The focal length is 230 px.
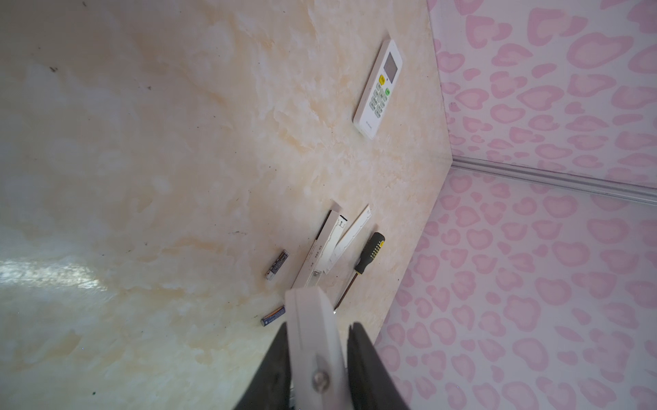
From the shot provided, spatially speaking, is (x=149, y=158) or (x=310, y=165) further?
(x=310, y=165)

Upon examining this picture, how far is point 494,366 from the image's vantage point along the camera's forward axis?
2.107 feet

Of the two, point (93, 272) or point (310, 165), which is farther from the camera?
point (310, 165)

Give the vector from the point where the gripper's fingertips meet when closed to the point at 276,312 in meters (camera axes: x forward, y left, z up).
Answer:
(0.245, 0.064, -0.098)

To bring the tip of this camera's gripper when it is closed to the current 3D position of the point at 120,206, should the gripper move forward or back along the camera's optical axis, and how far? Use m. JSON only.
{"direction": "forward", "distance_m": 0.084}

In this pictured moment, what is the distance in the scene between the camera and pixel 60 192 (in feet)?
0.500

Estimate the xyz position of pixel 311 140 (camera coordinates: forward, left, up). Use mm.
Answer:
(302, 11, 79)

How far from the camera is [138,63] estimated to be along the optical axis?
0.162 m

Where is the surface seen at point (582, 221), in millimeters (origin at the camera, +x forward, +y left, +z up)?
(640, -734, -45)

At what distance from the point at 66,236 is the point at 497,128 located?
855mm

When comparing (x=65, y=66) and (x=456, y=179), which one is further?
(x=456, y=179)

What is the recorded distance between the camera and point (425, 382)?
70.7cm

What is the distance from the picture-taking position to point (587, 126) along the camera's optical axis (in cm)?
51.5

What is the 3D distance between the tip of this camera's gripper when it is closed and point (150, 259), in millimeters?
185

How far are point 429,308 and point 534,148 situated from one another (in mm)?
541

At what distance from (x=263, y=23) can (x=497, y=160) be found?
84.1 cm

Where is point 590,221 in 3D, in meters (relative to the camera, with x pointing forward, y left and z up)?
(0.632, -0.745, -0.044)

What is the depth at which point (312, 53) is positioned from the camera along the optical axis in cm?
26.5

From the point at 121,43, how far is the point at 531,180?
98.5cm

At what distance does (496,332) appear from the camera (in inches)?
26.06

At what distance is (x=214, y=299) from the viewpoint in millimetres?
262

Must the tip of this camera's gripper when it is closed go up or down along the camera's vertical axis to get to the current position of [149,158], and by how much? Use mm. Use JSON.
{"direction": "up", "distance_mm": 86}

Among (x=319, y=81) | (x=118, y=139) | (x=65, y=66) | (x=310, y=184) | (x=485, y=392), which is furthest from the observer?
(x=485, y=392)

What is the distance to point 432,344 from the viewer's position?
2.397 ft

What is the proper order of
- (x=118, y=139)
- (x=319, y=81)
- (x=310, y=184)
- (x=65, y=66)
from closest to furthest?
(x=65, y=66), (x=118, y=139), (x=319, y=81), (x=310, y=184)

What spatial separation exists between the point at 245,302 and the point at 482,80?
0.659 meters

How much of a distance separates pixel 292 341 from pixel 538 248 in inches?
34.89
